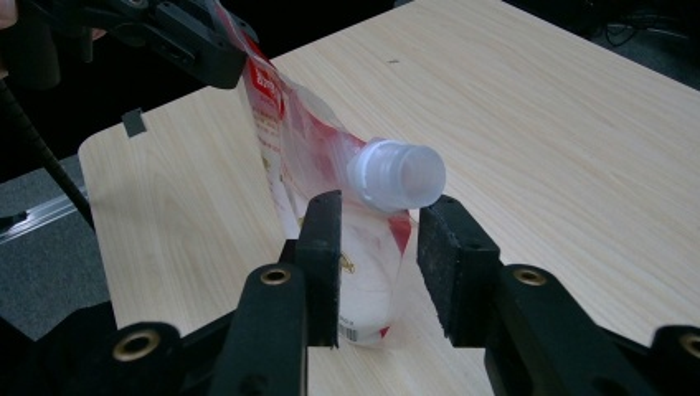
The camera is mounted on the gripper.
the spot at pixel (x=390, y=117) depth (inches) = 15.5
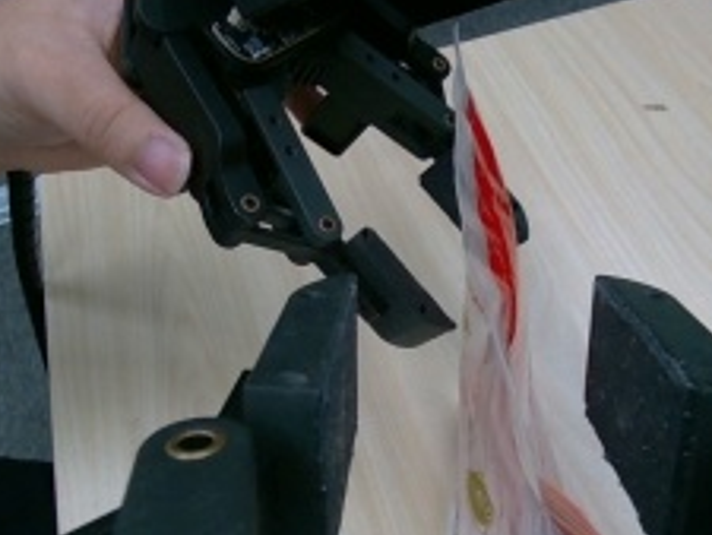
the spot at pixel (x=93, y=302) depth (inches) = 15.1
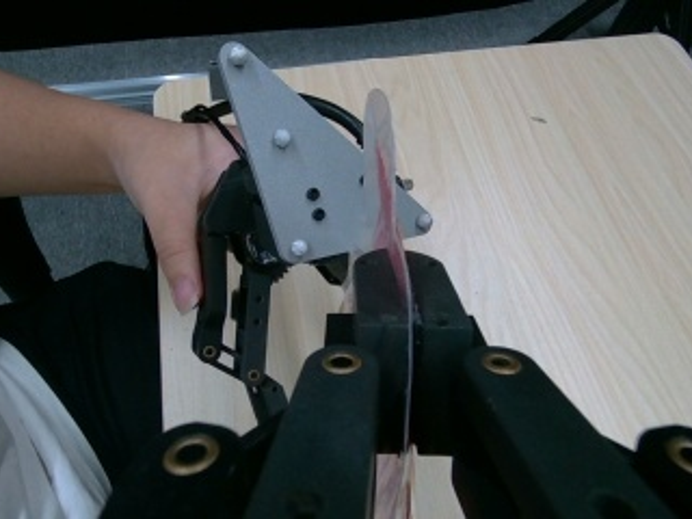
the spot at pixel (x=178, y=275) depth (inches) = 8.2
